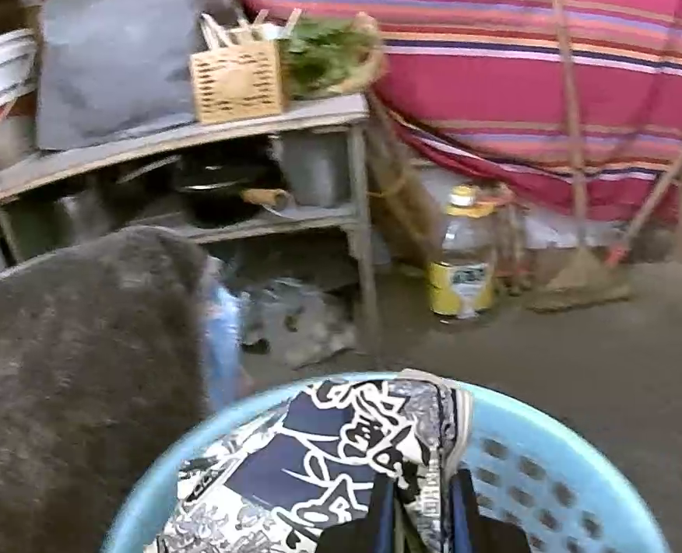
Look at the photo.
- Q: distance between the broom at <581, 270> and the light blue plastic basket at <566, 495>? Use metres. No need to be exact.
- 1.10m
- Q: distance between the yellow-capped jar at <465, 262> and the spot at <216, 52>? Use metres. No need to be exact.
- 0.68m
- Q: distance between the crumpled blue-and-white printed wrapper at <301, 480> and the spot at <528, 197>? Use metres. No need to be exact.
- 1.25m
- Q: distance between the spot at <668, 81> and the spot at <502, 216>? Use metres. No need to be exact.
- 0.67m
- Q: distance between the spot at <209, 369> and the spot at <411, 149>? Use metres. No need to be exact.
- 0.90m
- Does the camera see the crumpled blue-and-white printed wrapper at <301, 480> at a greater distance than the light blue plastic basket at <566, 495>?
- nope
